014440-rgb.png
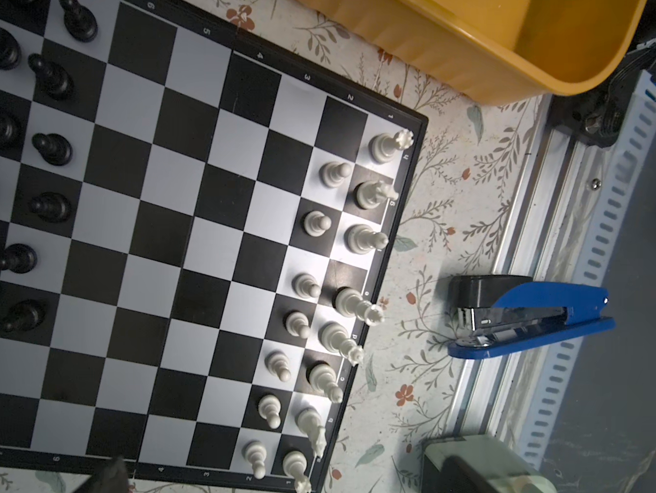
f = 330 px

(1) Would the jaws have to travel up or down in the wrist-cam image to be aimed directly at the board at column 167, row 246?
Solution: up
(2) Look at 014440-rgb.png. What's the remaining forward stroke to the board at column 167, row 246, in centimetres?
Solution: about 13.6 centimetres
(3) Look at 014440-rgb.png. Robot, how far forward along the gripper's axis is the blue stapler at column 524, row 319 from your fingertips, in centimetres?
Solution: about 17.1 centimetres
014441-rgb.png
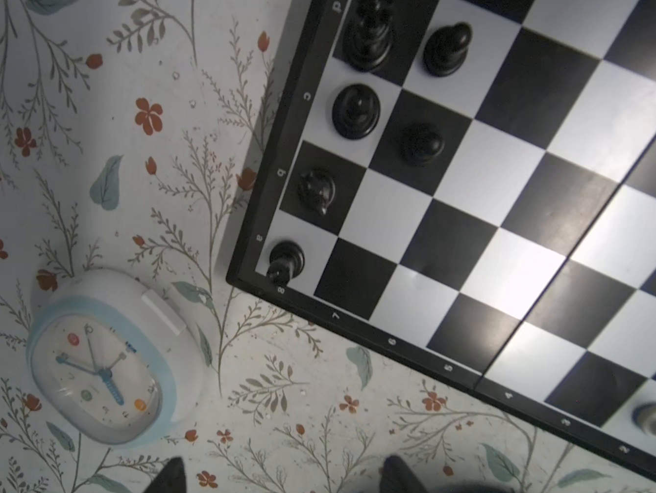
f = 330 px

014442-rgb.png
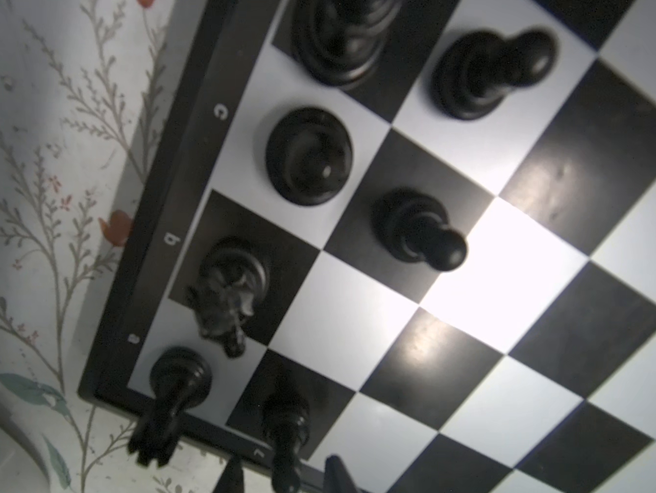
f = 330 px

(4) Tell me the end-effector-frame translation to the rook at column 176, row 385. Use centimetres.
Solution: 2.8 centimetres to the left; 2.5 centimetres up; 0.9 centimetres forward
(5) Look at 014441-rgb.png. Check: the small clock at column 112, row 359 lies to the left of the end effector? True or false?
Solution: true
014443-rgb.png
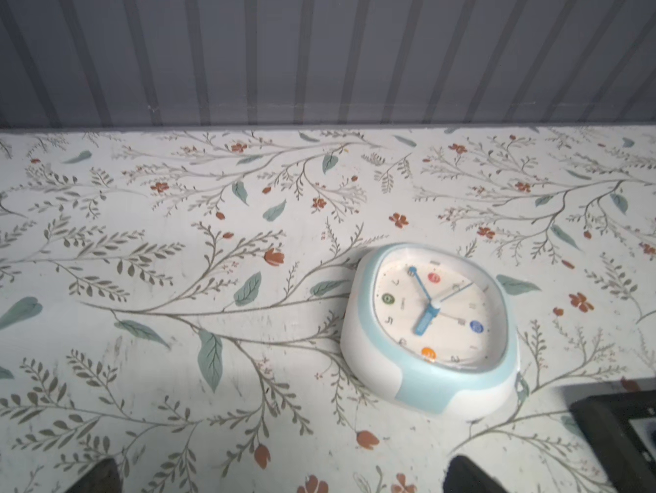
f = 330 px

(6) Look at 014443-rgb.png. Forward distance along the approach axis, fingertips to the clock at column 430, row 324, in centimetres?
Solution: about 9.9 centimetres
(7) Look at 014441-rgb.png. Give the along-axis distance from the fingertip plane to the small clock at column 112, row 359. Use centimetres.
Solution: about 9.7 centimetres
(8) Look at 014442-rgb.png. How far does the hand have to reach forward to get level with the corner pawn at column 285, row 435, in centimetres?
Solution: about 0.9 centimetres
